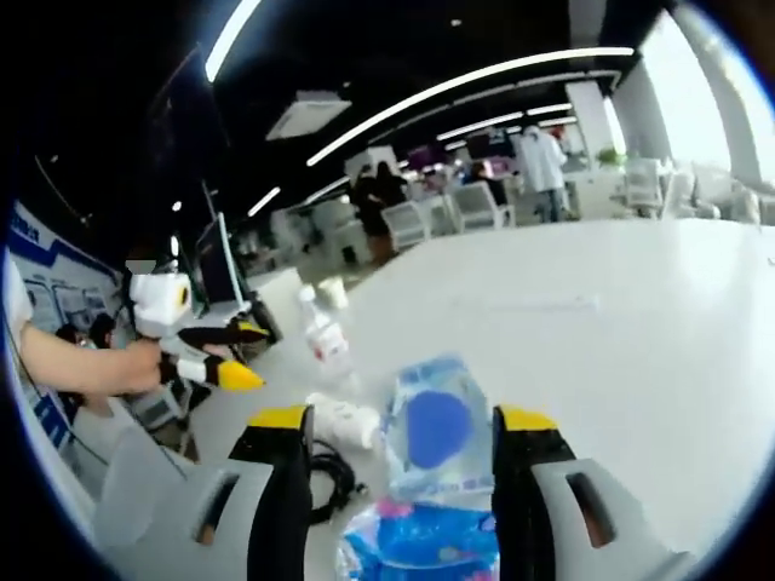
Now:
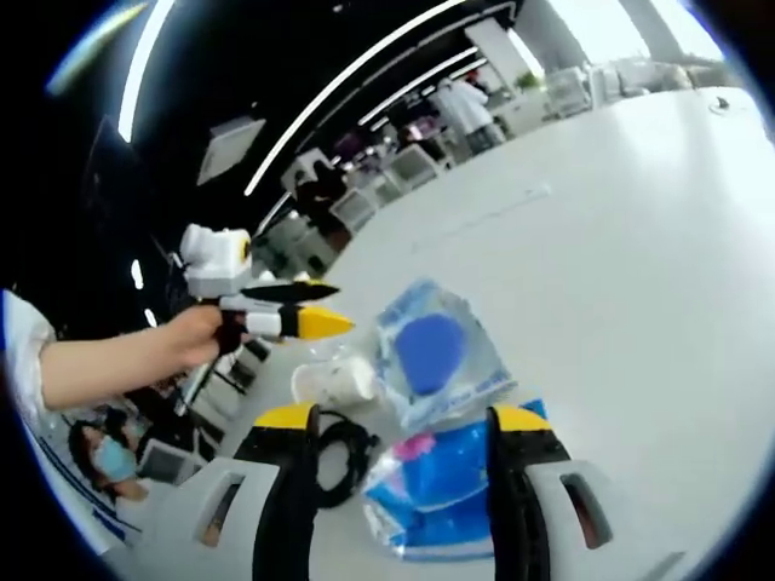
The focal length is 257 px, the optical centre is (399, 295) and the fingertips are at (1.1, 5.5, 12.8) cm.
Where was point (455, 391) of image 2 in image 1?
[447, 476]
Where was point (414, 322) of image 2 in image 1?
[431, 393]
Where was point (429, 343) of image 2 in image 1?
[438, 419]
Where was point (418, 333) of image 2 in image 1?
[431, 405]
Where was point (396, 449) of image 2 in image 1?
[379, 506]
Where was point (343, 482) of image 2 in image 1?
[324, 508]
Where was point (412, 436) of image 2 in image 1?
[396, 501]
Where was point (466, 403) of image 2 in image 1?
[453, 496]
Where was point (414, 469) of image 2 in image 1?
[389, 526]
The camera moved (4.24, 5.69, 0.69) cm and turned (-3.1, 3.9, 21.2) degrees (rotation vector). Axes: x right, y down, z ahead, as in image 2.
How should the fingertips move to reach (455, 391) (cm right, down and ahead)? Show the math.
Match in image 1: (447, 476)
Lens distortion: too large to triangulate
Depth by eye ≈ 21.3 cm
Right of the camera ≈ 4.9 cm
Down from the camera ≈ 8.5 cm
From the fingertips = (right, down, depth) - fingertips = (4.9, 8.5, 21.3) - (1.1, 5.5, 12.8) = (3.8, 3.0, 8.5) cm
If I closed now, would that point be between the fingertips? no
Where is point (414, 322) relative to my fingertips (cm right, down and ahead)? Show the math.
Match in image 1: (431, 393)
Lens distortion: too large to triangulate
Depth by eye ≈ 31.8 cm
Right of the camera = (x - centre x) × depth / focal length = (414 - 399) × 31.8 / 257 = 1.9 cm
Down from the camera = (y - centre y) × depth / focal length = (322 - 295) × 31.8 / 257 = 3.3 cm
From the fingertips = (right, down, depth) - fingertips = (1.9, 3.3, 31.8) - (1.1, 5.5, 12.8) = (0.8, -2.2, 19.0) cm
If I closed now, would that point be between the fingertips? no
